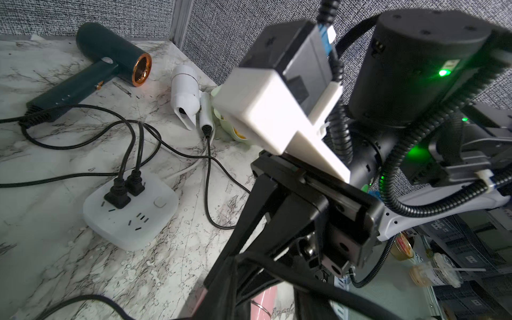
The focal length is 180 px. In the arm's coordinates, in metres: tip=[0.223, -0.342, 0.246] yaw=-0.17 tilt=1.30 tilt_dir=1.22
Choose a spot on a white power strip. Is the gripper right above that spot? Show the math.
White power strip: at (155, 222)
Spot straight below the gripper: (246, 272)
Offset right in the picture ~ -0.055 m
Offset up in the picture ~ 0.095 m
Picture right, in the arm's axes = (cos(yaw), sin(yaw)) = (cos(-0.17), sin(-0.17)) = (0.986, -0.169)
Picture up, in the arm's axes = (-sin(yaw), cos(yaw)) = (0.169, 0.986)
Move = offset right * picture right + offset up * picture up = -0.055 * (0.986, -0.169) + 0.095 * (0.169, 0.986) = (-0.038, 0.103) m
Goal = tip + move = (0.223, -0.342) + (-0.038, 0.103) = (0.185, -0.239) m
Length of the move = sqrt((-0.038)**2 + 0.103**2) = 0.110 m
Lined up (within 0.02 m)? 0.110 >= 0.02, so no
